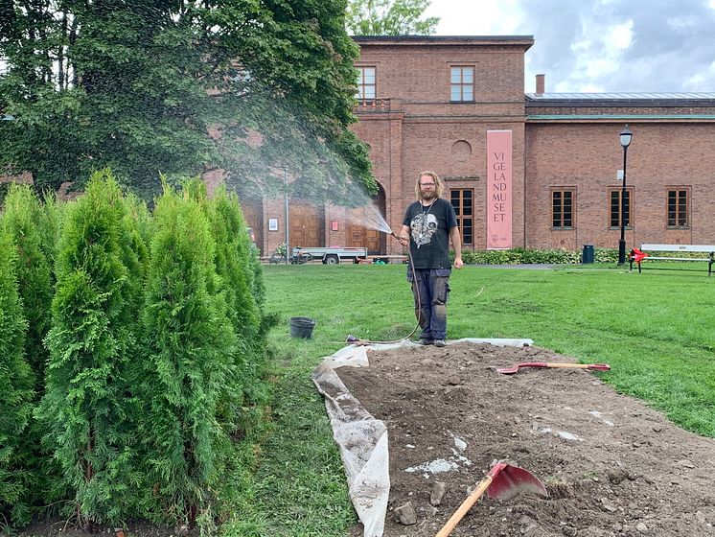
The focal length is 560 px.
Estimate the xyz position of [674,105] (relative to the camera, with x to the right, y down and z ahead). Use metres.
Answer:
(17.14, -8.79, 30.38)

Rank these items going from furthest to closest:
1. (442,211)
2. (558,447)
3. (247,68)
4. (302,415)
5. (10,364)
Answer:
(247,68) → (442,211) → (302,415) → (558,447) → (10,364)

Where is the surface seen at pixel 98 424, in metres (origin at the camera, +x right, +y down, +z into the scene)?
(-1.09, 0.65, 2.36)

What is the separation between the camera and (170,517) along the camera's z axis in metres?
2.47

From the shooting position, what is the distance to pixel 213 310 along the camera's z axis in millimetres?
2449

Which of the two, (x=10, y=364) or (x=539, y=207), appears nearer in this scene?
(x=10, y=364)

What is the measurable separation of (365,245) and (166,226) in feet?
91.1

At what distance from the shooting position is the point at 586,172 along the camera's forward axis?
3050cm

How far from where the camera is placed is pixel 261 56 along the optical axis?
50.5 feet

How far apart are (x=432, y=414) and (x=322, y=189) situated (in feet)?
50.1

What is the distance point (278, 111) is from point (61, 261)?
1491cm

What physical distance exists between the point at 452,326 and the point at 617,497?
5.03 metres

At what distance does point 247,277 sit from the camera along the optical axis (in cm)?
402

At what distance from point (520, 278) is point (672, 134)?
20.9m

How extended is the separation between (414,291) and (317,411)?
3.15 metres

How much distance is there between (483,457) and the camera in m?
3.11

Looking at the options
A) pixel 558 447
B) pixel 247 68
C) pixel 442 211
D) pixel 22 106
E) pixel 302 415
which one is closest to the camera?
pixel 558 447

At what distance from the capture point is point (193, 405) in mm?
2396

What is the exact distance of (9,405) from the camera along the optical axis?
2342 mm

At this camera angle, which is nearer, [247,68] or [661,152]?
[247,68]

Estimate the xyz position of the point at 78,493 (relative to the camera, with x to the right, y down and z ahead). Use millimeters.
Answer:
(-1178, 948, 2367)

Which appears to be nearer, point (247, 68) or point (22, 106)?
point (22, 106)

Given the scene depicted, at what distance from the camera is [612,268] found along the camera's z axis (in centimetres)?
1980
